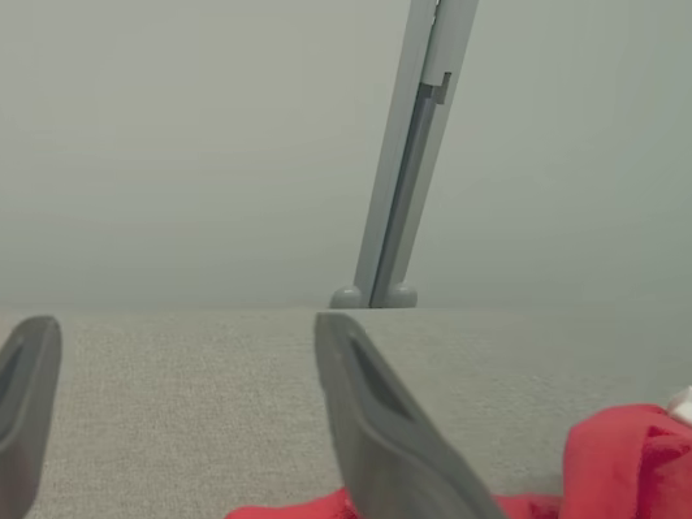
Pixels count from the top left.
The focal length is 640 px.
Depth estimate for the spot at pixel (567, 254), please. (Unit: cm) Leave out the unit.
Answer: 91.0
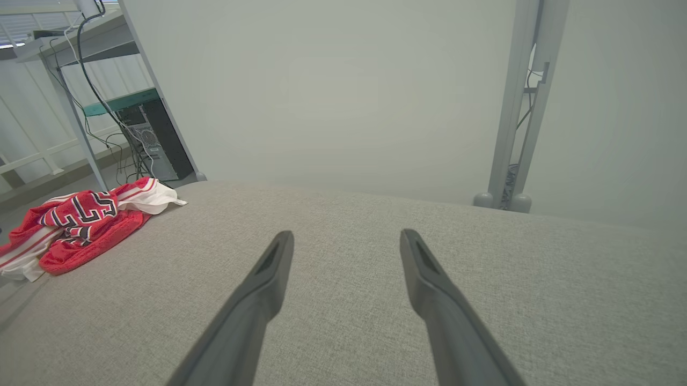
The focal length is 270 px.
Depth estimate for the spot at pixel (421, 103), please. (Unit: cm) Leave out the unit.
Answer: 55.5
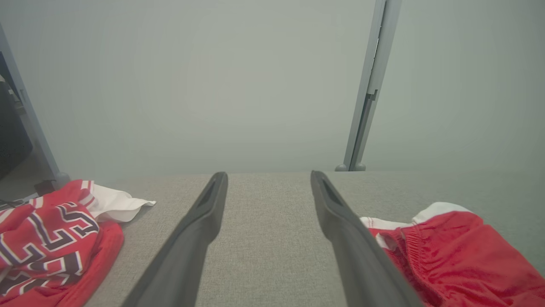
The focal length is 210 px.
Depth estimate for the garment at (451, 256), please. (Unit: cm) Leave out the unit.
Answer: 20.3
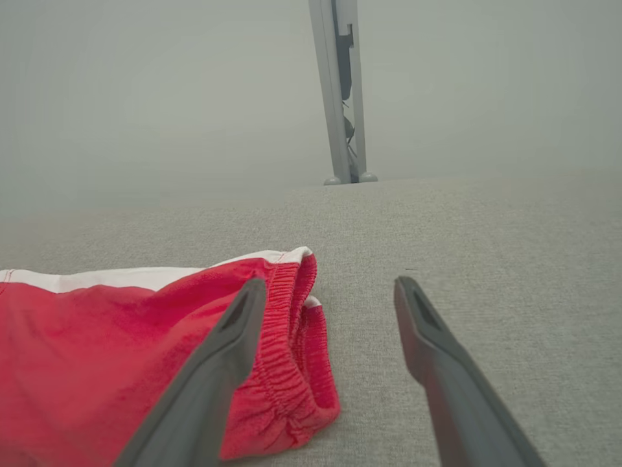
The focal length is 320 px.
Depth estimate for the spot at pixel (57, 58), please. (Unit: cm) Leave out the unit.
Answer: 60.8
